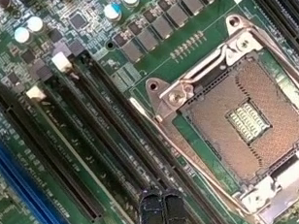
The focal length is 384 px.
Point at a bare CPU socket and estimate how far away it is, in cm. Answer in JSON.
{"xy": [242, 114], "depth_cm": 20.8}
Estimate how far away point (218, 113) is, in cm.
20.7
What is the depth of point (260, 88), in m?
0.21
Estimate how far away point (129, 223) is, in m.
0.21
